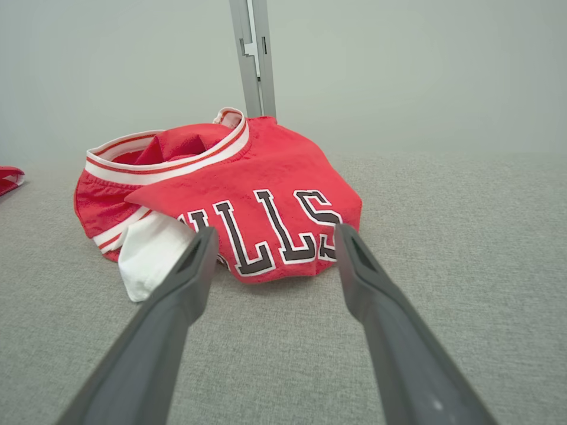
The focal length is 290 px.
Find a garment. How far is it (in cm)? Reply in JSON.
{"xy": [233, 175], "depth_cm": 22.4}
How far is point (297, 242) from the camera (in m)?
0.20
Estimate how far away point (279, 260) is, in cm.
20.0
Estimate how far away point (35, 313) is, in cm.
23.0
